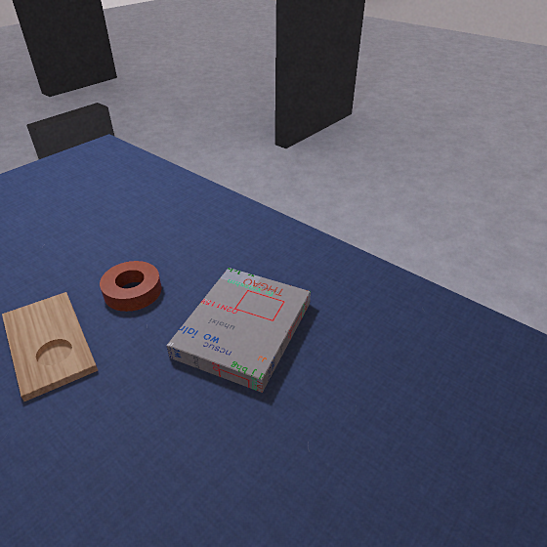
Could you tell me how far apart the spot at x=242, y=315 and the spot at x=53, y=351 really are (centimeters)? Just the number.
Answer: 19
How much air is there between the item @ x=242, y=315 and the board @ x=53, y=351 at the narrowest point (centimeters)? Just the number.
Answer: 7
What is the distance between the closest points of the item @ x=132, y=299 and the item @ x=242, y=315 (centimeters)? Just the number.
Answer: 6
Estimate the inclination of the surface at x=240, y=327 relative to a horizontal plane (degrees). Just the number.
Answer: 0
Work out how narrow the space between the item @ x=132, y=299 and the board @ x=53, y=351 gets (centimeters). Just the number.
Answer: 3
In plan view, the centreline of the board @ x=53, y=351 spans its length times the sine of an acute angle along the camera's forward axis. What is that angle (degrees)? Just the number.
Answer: 58
